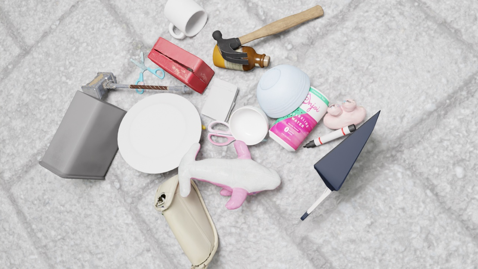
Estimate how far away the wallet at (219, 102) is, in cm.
98.5
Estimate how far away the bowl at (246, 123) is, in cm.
91.7
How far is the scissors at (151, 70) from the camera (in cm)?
106.2
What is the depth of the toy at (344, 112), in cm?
86.8
